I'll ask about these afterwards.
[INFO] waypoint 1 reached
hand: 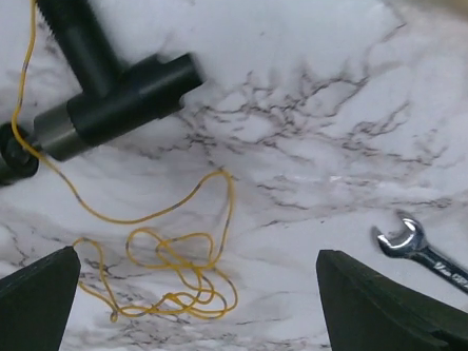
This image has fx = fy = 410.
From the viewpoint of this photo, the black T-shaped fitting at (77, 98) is 17.6 cm away.
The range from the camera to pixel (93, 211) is 21.2 cm.
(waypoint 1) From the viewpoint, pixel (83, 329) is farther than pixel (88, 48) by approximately 7.0 cm.
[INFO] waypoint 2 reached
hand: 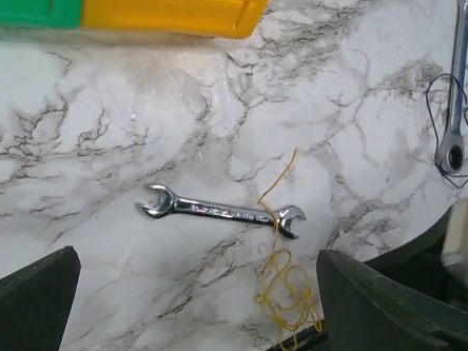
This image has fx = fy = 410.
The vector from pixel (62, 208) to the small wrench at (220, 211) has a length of 11.6 cm.
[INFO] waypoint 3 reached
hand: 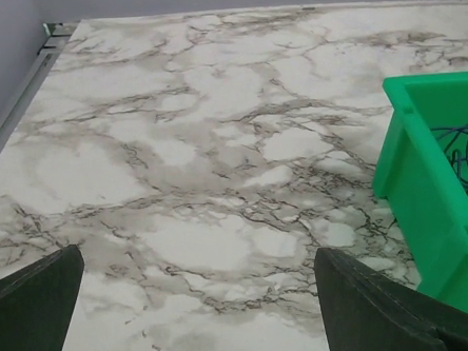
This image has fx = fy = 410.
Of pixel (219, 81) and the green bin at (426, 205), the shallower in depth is the green bin at (426, 205).
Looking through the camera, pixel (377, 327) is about 9.7 cm away.
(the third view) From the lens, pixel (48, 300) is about 11.9 cm away.
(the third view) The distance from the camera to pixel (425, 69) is 42.6 cm.
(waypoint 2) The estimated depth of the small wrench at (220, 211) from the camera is 31.8 cm.
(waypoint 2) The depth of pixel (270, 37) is 34.9 cm.
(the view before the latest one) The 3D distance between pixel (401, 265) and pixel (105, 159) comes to 21.0 cm.
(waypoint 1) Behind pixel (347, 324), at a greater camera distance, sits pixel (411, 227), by 9.6 cm.
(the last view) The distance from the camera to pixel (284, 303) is 25.4 cm.
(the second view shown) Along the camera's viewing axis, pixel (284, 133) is 35.6 cm out.
